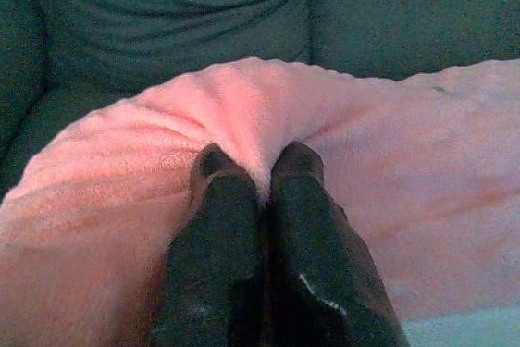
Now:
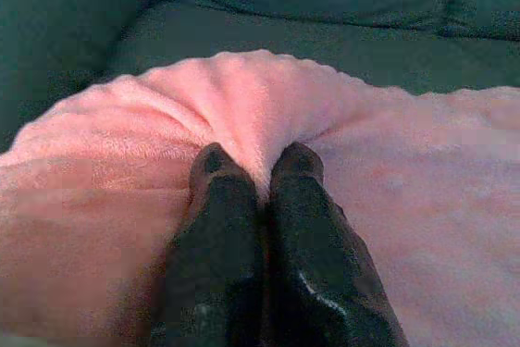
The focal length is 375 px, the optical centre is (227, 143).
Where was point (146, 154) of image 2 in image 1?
moved
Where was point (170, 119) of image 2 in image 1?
moved
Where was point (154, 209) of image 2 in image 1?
moved
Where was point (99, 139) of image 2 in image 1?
moved
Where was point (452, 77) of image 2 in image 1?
hidden
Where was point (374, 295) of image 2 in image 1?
on the gripper
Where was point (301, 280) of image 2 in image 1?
on the gripper
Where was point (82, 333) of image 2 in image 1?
on the gripper
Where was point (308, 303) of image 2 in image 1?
on the gripper
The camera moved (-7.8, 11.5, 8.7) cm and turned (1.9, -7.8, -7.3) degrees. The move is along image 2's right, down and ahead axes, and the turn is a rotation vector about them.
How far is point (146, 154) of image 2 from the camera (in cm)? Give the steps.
Match in image 1: it moved, so can't triangulate
Depth ≈ 10.6 cm
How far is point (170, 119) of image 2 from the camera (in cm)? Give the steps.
Match in image 1: it moved, so can't triangulate
Depth ≈ 11.4 cm
